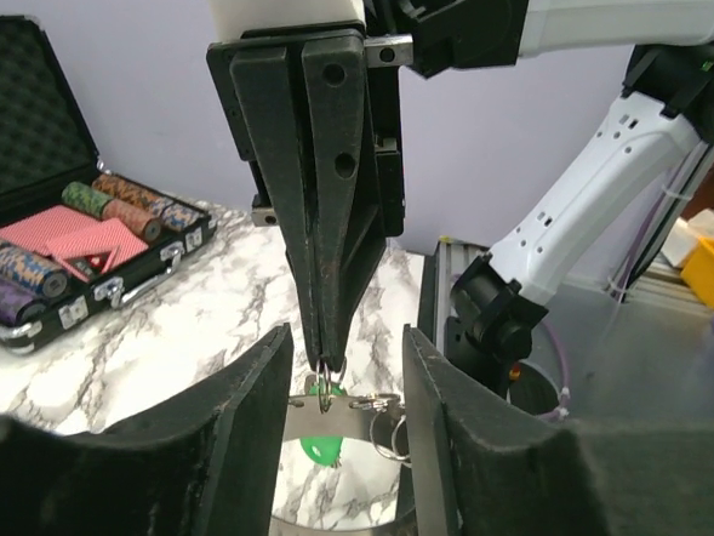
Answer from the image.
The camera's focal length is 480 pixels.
Q1. Report the depth value at the point at (x=172, y=238).
A1. 0.595 m

Q2. what depth is the point at (x=336, y=346) at
A2. 0.186 m

Q3. Along the viewing direction, how far away is the point at (x=530, y=257)?
A3. 0.434 m

Q4. Estimate the real-world distance between the point at (x=181, y=421) and the point at (x=292, y=451).
A4. 0.384 m

Q5. How far back from the lens is the point at (x=707, y=377)?
A5. 0.625 m

Q6. Q: distance between the point at (x=426, y=508) and the point at (x=336, y=346)?
A6. 0.098 m

